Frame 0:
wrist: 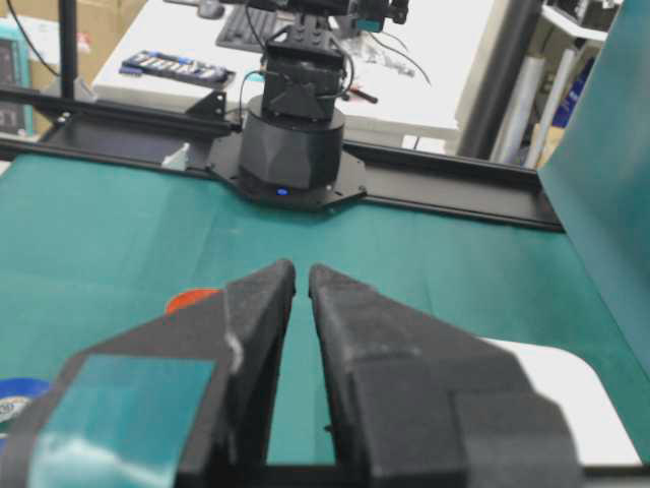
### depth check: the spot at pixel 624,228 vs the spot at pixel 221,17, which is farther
spot at pixel 221,17

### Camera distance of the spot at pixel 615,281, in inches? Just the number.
29.2

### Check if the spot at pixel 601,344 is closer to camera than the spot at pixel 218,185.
Yes

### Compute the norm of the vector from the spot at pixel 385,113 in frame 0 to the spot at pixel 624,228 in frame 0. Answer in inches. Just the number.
30.4

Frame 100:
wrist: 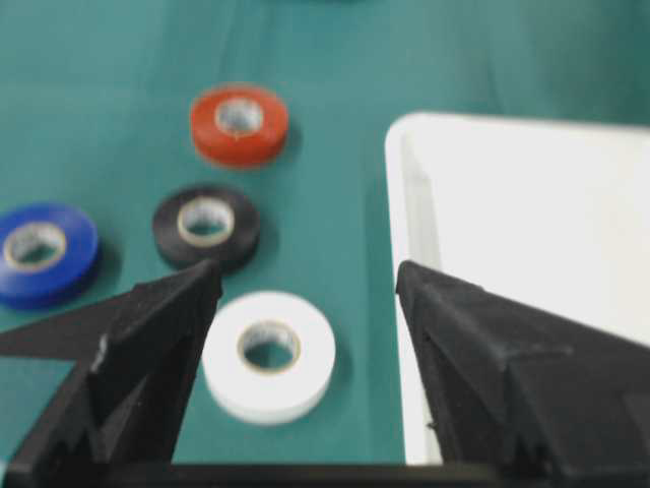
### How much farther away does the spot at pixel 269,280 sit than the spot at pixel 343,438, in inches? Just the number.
2.6

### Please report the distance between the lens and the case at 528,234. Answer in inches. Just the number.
18.4

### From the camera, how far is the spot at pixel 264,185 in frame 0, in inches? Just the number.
32.0

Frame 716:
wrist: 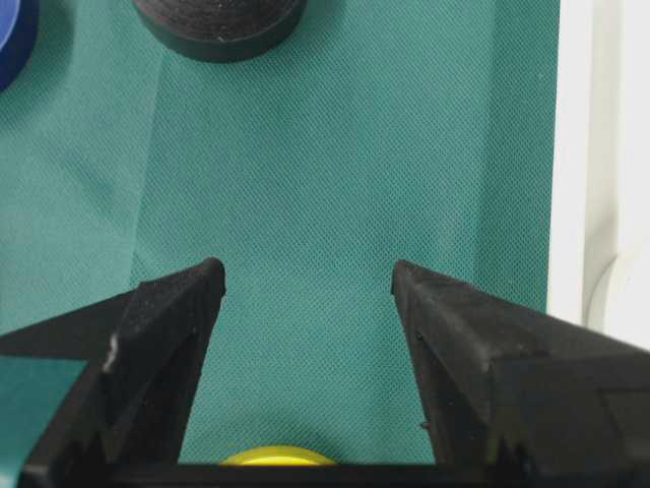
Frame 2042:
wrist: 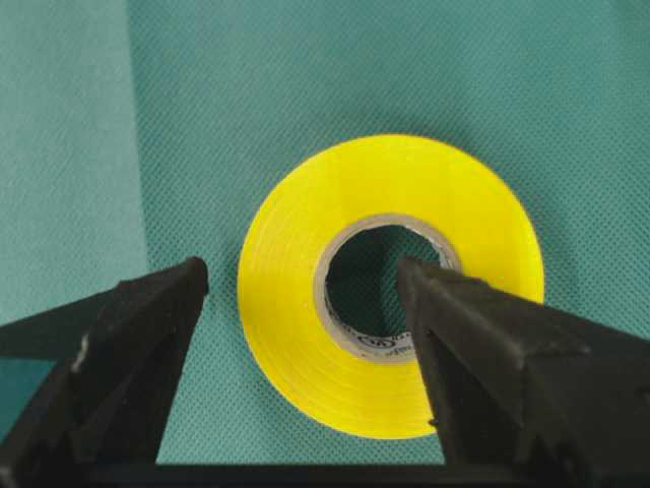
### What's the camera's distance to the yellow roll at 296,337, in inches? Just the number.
6.1

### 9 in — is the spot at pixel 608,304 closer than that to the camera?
Yes

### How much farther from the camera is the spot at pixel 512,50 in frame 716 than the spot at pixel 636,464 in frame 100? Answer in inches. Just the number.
7.0

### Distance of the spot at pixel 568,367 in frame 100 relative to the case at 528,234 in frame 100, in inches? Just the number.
15.7

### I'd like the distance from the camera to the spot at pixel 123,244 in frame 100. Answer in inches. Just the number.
17.3

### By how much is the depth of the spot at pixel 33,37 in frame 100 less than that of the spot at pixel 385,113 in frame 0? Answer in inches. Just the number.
33.6

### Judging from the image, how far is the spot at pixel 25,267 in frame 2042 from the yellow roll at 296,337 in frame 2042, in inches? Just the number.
3.1

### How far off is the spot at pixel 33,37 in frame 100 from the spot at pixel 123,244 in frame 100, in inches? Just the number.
10.4

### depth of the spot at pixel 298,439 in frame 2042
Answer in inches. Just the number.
7.0

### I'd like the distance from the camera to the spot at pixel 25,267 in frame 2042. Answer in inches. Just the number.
7.0

